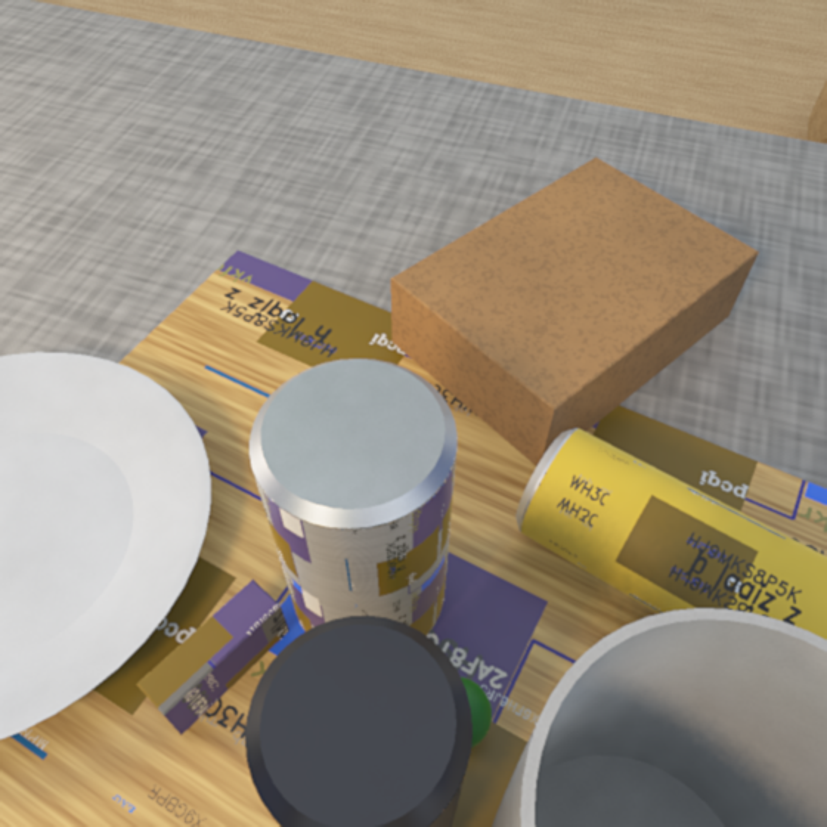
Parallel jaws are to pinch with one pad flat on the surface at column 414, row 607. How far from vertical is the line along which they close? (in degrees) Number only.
90
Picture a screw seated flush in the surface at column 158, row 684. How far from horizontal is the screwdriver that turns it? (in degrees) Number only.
90
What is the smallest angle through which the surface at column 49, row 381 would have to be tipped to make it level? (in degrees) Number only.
24
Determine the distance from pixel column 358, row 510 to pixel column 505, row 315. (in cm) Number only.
17.8
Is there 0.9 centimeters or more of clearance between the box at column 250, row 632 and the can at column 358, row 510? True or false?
false
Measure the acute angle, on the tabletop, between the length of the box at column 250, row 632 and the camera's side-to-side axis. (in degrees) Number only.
48
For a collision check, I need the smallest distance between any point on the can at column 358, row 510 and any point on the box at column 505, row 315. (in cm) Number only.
7.0
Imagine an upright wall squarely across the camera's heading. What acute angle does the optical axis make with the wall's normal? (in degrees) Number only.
53
